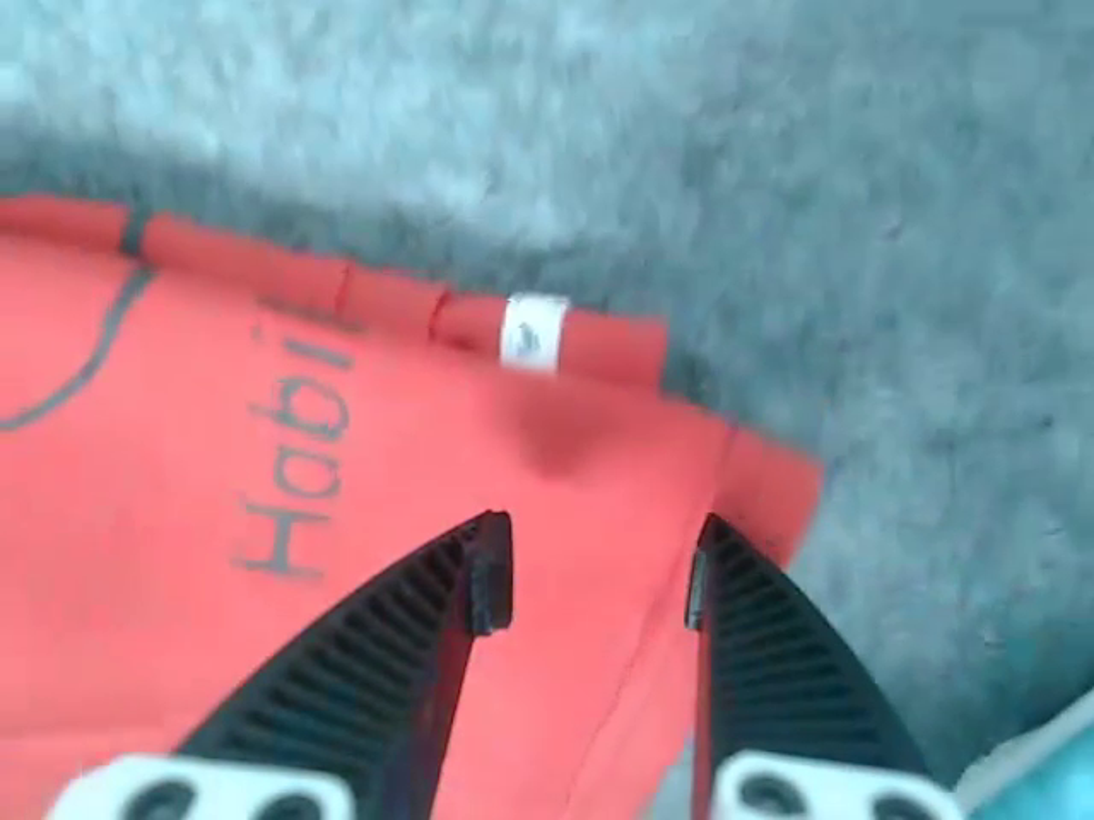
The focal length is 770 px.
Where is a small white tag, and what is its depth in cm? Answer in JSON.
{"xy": [532, 330], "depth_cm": 13.4}
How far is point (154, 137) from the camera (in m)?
0.136
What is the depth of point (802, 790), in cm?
7.2
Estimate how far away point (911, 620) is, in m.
0.174
